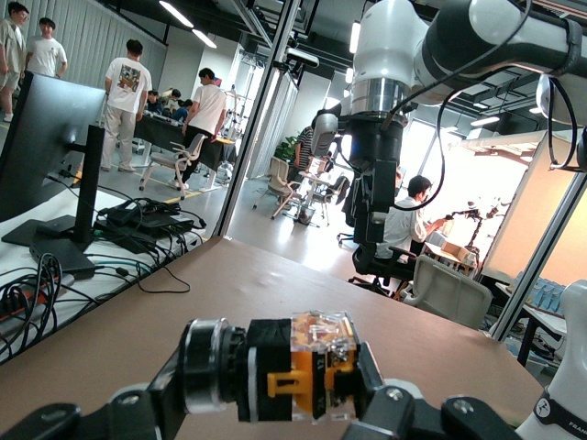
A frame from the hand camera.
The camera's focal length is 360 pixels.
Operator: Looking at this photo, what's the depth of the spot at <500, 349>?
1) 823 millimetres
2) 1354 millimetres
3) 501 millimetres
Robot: 2
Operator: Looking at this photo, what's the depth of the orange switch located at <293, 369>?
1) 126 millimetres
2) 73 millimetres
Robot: 1
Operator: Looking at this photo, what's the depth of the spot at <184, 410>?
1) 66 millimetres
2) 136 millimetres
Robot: 2
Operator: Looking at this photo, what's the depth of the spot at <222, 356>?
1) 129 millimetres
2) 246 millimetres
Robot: 1
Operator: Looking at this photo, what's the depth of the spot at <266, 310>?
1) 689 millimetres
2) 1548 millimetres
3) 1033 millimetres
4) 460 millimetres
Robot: 3
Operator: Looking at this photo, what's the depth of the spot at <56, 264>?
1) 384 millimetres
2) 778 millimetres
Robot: 2
